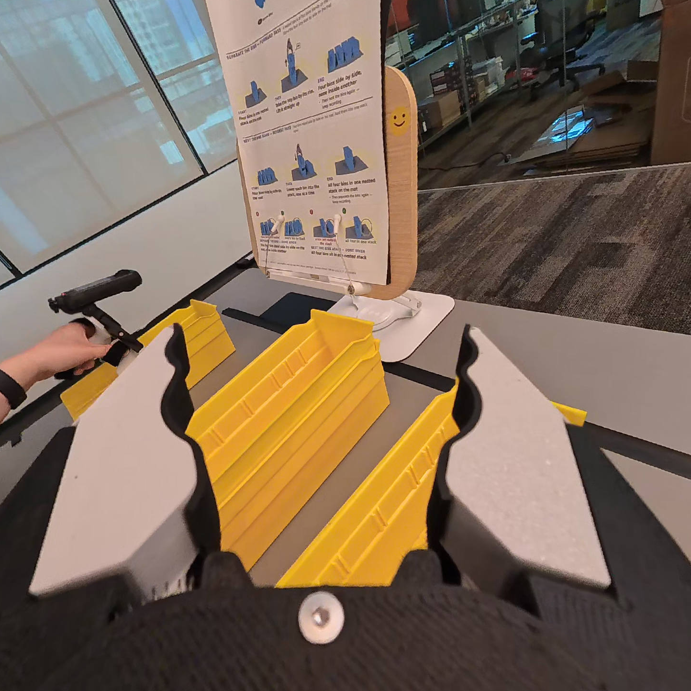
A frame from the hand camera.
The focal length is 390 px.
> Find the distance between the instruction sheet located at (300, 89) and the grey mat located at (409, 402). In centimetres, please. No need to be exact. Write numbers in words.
Forty centimetres.
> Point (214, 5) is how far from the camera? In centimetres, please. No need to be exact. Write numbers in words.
Fifty centimetres.
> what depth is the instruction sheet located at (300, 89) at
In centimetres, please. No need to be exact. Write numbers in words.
Forty-five centimetres.
